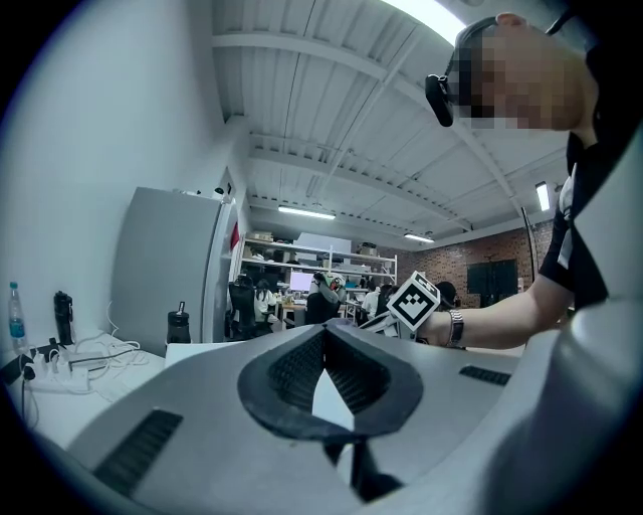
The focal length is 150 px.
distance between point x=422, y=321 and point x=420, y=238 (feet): 14.3
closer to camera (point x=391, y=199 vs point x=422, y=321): point x=422, y=321
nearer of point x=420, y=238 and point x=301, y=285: point x=301, y=285
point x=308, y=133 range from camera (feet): 5.4
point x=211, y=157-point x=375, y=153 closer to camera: point x=211, y=157
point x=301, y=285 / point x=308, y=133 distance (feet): 7.9
